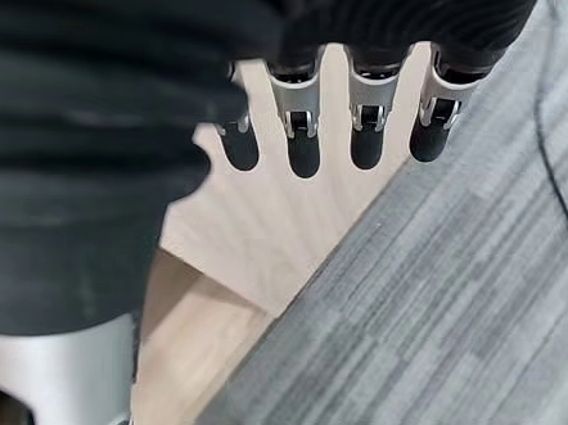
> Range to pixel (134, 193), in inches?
Approx. 2.4 inches.
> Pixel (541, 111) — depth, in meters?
Approx. 0.679 meters.
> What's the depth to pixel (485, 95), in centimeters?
Approx. 69.8 centimeters.
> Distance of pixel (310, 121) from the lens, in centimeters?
Approx. 16.3 centimeters.
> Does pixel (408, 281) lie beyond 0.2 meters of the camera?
Yes.
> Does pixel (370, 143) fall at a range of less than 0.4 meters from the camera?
Yes.
